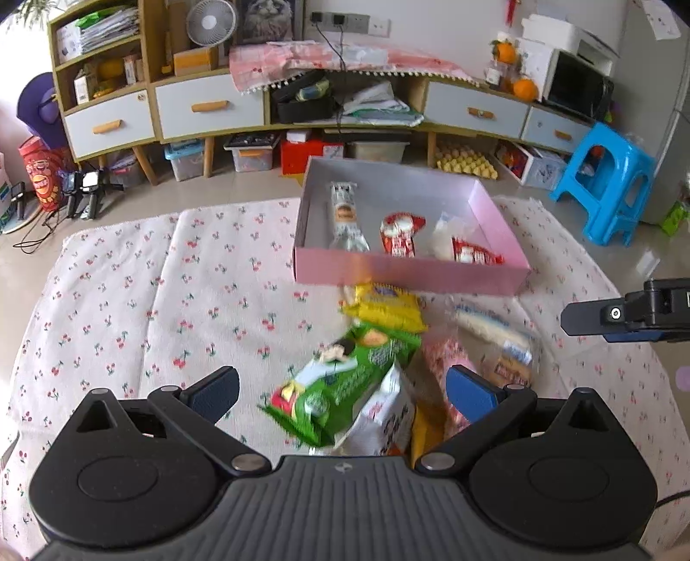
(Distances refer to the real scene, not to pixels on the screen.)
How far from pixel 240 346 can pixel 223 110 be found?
3.024 feet

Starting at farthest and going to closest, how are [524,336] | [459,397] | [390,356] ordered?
[524,336], [390,356], [459,397]

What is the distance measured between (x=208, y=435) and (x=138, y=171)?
127.3 cm

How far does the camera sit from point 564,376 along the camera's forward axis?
0.860 ft

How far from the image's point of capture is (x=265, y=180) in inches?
41.98

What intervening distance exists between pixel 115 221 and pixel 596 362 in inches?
50.25

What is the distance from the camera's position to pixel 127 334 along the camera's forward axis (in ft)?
0.844

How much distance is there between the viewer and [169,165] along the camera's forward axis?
3.460 ft

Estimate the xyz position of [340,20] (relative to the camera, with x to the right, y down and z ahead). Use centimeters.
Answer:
(-0.6, -100.6, 86.9)

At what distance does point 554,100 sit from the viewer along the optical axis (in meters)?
0.917

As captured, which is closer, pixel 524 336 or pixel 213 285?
pixel 524 336

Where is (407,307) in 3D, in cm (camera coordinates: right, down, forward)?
(5.1, 1.1, 24.9)

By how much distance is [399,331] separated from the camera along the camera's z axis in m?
0.249

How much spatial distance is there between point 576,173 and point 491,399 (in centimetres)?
146.9

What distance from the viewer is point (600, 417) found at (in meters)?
0.064

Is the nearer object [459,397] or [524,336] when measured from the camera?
[459,397]

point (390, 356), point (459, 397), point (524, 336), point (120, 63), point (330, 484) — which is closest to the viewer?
point (330, 484)

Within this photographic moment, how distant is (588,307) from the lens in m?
0.135

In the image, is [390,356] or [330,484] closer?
[330,484]

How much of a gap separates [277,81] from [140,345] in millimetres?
907

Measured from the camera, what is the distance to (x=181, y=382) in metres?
0.234

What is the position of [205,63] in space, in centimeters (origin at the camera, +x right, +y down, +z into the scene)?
(-42.1, -70.9, 73.5)

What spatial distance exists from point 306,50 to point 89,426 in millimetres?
1109
